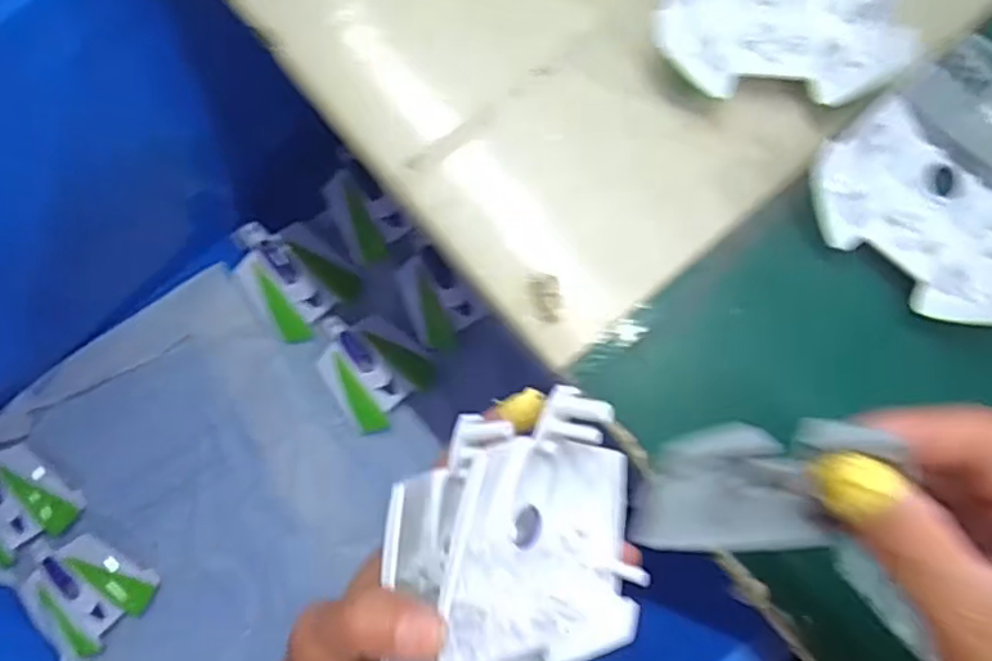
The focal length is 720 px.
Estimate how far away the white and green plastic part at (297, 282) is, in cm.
65.8
